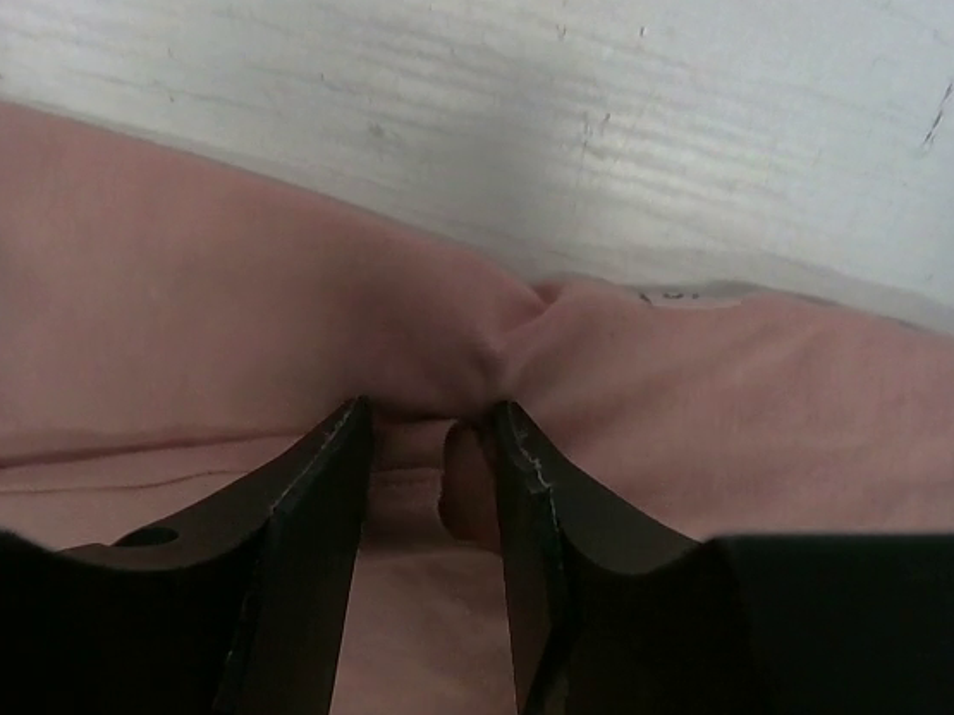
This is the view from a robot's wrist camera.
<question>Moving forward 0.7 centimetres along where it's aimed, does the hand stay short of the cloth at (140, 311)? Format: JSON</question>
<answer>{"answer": true}</answer>
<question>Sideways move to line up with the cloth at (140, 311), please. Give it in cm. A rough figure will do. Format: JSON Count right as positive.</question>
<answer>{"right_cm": -6}</answer>
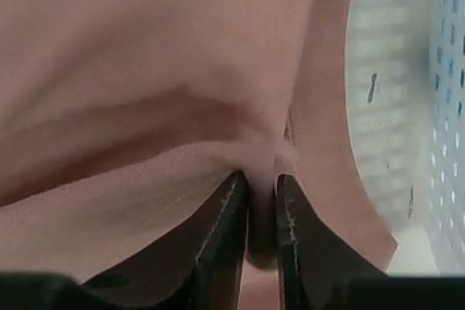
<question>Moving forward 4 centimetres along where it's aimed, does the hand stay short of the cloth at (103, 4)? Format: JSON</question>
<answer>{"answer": true}</answer>
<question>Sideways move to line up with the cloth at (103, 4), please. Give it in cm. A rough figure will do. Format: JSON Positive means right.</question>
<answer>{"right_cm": -5}</answer>
